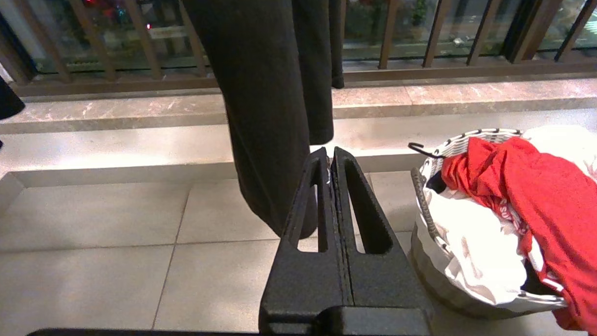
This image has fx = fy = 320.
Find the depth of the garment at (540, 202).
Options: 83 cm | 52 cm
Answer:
52 cm
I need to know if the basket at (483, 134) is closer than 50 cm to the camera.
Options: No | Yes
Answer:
No
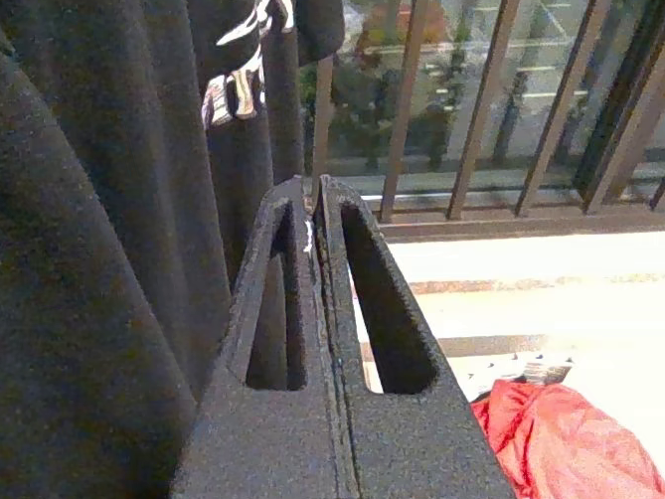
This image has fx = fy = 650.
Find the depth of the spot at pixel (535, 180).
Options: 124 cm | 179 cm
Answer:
124 cm
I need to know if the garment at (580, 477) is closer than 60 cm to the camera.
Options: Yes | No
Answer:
No
